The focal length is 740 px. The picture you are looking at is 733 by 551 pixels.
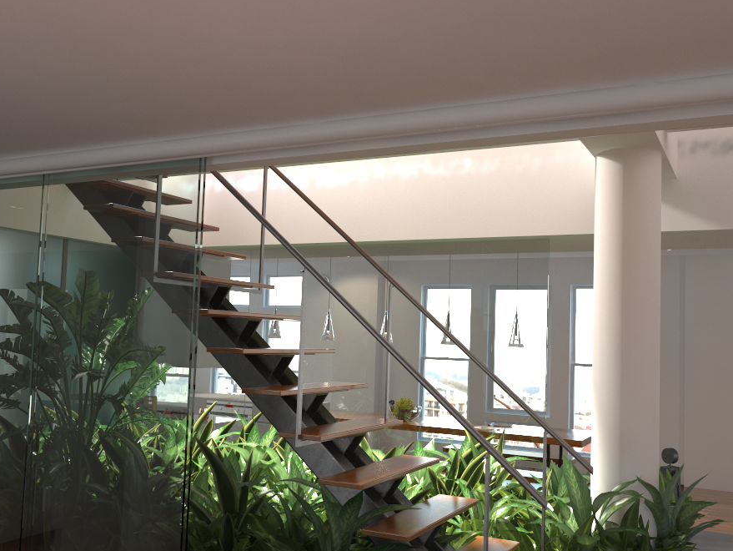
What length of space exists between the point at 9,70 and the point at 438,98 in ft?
4.29

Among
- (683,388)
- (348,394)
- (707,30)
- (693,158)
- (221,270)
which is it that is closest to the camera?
(707,30)

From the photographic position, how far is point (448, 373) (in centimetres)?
506

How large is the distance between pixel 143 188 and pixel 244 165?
0.45 m

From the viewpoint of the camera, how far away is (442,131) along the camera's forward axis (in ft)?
8.19

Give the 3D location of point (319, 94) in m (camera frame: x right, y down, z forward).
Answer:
(-0.15, -0.57, 2.37)

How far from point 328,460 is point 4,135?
1.89 meters

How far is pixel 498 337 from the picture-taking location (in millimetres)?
4916

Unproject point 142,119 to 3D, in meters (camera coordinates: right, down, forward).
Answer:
(-0.82, -0.57, 2.74)

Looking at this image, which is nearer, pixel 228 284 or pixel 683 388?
pixel 228 284

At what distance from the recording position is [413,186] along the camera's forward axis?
5.15 m

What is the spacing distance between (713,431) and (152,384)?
7204 mm

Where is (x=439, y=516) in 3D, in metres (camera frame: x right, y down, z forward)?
(0.30, 1.00, 3.04)

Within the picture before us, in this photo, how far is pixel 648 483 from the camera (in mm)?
3505

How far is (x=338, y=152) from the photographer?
9.15 ft

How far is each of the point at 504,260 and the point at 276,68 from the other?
121 inches

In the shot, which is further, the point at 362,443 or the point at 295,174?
the point at 295,174

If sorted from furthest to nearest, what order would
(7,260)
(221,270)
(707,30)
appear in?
(221,270)
(7,260)
(707,30)

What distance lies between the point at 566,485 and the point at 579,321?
6022 mm

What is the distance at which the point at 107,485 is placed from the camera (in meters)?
3.10

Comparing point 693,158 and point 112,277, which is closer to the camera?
point 112,277

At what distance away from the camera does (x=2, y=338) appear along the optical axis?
3494 millimetres

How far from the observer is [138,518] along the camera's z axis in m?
3.01
